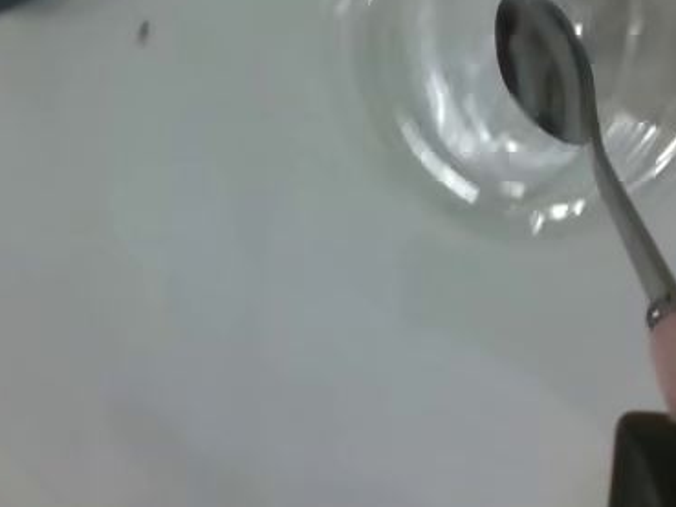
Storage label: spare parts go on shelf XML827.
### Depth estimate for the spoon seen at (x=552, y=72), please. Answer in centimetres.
18.7 centimetres

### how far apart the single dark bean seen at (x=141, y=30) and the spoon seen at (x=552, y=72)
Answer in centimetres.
15.8 centimetres

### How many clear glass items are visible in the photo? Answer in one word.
One

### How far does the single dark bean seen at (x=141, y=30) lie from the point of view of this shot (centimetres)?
31.2 centimetres

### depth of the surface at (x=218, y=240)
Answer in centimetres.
30.3 centimetres

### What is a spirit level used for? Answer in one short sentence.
It is used to check whether a surface is perfectly horizontal or vertical.

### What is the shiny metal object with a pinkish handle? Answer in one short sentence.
It is a spoon.

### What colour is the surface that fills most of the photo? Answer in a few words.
White or pale grey

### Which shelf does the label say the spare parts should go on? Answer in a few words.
Shelf XML827

